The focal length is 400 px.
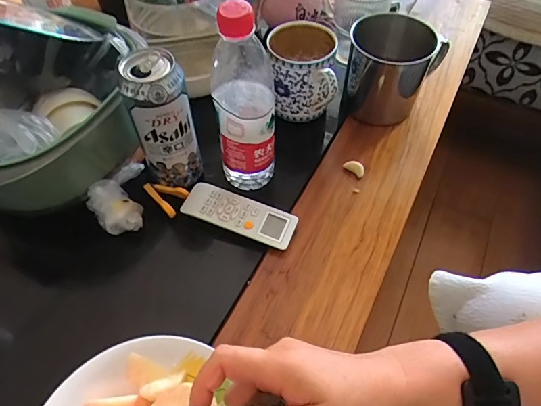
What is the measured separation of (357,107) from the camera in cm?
61.7

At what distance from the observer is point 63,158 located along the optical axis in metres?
0.440

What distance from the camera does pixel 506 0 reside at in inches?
28.32

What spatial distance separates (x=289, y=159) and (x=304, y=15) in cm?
23.8

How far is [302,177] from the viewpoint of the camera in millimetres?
691

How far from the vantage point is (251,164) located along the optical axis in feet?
1.551

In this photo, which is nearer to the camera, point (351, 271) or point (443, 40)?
point (351, 271)

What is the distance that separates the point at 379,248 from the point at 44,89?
0.419m

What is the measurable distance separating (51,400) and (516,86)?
1.014 metres

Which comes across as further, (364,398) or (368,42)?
(368,42)

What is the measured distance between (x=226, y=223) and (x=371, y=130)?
262 millimetres

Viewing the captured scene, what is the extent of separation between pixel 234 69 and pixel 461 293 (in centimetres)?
31.5

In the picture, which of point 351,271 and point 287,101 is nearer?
point 351,271

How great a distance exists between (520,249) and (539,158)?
0.760 ft

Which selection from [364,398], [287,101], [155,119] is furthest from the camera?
[287,101]

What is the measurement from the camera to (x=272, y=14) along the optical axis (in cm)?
69.0

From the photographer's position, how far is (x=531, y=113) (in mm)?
918

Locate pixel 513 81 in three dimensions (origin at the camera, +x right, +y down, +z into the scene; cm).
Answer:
(53.8, -26.9, 89.4)

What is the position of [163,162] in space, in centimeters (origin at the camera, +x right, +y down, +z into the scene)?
(-12.3, -4.7, 46.8)

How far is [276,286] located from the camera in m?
0.440

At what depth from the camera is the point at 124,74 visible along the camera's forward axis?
0.392 meters

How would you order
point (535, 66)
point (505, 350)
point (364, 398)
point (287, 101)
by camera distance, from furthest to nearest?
point (535, 66) > point (287, 101) > point (505, 350) > point (364, 398)

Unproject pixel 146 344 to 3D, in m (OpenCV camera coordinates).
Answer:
(-0.114, 0.129, 0.370)
